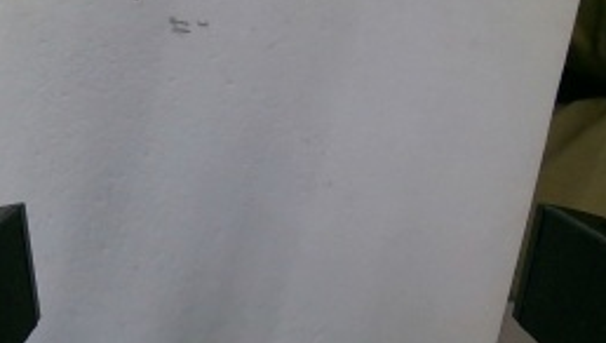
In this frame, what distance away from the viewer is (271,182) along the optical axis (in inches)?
8.62

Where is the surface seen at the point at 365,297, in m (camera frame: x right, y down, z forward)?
(0.027, 0.056, 0.227)

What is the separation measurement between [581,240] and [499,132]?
0.151 metres

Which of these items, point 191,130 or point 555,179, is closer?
point 191,130

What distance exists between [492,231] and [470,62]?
7.4 centimetres

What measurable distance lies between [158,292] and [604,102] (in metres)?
0.381

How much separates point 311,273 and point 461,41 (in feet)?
0.384

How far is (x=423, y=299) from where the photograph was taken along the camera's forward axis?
9.12 inches

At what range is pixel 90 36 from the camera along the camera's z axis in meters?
0.205

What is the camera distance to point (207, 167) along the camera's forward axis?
8.44 inches

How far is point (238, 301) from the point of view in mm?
218

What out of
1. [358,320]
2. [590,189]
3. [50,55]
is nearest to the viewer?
[50,55]

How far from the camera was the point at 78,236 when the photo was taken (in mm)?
206

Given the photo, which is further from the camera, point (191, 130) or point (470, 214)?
point (470, 214)

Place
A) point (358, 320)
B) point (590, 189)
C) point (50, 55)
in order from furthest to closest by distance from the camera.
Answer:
point (590, 189) > point (358, 320) > point (50, 55)

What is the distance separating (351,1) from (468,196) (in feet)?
0.319

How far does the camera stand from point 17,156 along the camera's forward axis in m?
0.201

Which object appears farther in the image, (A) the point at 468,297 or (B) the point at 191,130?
(A) the point at 468,297

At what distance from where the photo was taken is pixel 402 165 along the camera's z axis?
0.228 meters

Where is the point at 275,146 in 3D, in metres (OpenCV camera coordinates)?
(-0.012, -0.010, 0.219)

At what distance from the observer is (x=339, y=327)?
22.6 centimetres

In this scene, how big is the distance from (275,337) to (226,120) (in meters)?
0.097

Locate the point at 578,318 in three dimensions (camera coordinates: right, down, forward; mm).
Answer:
(45, 25, 90)
